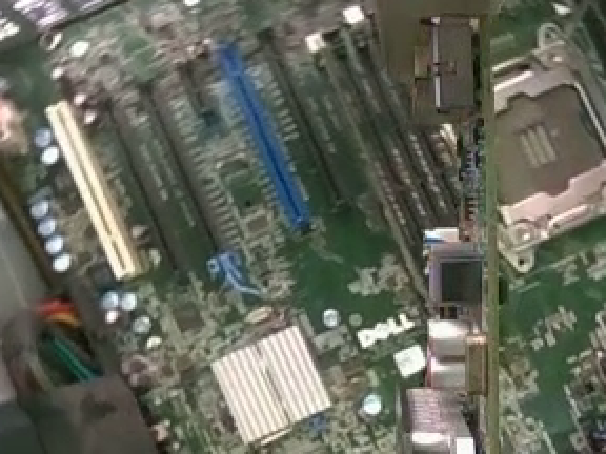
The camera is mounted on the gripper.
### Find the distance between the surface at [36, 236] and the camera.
15.9 inches.

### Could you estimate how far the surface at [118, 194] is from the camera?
15.9 inches.

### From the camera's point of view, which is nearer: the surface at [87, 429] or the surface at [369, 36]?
The surface at [87, 429].

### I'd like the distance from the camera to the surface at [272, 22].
15.9 inches.

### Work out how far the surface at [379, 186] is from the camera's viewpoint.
15.3 inches.

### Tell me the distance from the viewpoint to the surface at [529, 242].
14.8 inches.

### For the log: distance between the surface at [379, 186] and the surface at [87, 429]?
6.6 inches.

